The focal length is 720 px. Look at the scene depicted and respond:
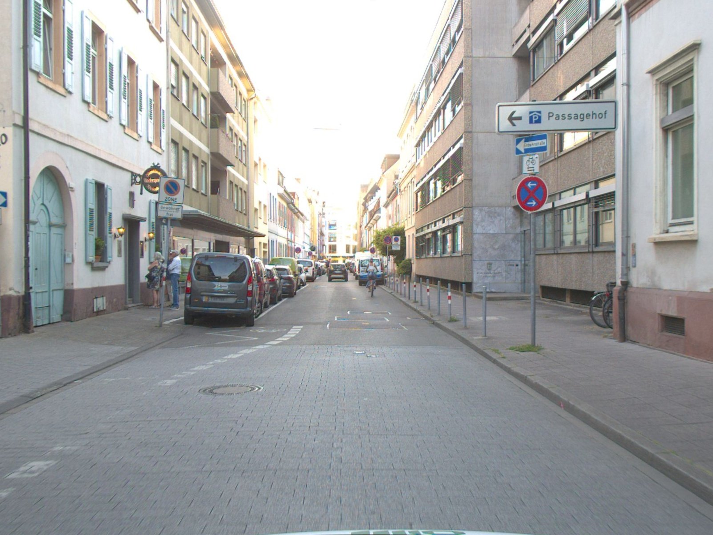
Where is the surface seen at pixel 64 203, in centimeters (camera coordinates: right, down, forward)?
(-682, -143, 1693)

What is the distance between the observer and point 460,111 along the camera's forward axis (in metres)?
31.5

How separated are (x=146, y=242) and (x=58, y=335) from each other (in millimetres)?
9044

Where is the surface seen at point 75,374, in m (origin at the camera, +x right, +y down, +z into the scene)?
(-4.05, 1.48, 10.48)

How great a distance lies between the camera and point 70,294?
55.8ft

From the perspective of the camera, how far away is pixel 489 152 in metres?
30.7

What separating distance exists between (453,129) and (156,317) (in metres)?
18.8

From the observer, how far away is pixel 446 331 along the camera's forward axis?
16967 mm

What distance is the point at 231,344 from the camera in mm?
14352

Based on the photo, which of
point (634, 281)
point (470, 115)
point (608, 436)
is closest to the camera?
point (608, 436)

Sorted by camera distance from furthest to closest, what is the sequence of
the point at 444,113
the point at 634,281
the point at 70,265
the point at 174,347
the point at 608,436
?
the point at 444,113 > the point at 70,265 > the point at 174,347 > the point at 634,281 > the point at 608,436

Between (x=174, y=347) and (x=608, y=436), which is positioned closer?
(x=608, y=436)

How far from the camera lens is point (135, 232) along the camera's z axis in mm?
22222

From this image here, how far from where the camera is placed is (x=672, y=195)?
11.6 metres

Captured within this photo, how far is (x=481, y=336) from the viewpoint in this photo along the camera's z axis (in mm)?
14502

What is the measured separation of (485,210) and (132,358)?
20.7 meters

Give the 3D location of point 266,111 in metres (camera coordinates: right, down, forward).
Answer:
(-7.39, -12.22, 59.13)

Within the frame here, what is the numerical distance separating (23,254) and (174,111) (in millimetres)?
13855

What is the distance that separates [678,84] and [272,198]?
54.8 meters

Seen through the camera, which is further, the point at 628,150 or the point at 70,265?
the point at 70,265

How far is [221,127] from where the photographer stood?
39447 mm

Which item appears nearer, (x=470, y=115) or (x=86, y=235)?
(x=86, y=235)

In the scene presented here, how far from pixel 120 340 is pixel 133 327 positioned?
2.32 metres
